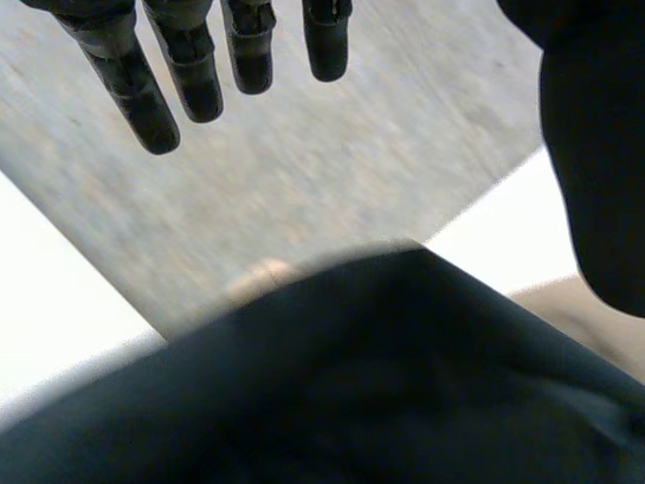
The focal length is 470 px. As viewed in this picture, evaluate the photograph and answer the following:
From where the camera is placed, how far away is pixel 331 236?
2.394 feet

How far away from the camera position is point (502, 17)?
2.311 ft

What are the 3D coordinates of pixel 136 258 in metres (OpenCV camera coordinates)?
(-0.278, 0.025, 0.706)

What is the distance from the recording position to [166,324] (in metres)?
0.728

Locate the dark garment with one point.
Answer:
[376,418]

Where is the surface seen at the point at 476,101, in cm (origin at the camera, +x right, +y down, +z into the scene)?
(24.0, -22.0, 72.0)

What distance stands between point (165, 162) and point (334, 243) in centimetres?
27.8

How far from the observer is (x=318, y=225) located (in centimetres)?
72.5

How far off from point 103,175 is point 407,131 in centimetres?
45.4

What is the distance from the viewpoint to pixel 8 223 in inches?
26.02

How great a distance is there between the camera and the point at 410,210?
73.6 cm

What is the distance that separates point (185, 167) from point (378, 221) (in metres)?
0.302

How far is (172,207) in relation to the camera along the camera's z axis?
2.296 ft

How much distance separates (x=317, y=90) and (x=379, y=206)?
0.197 m

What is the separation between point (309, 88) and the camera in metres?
0.690
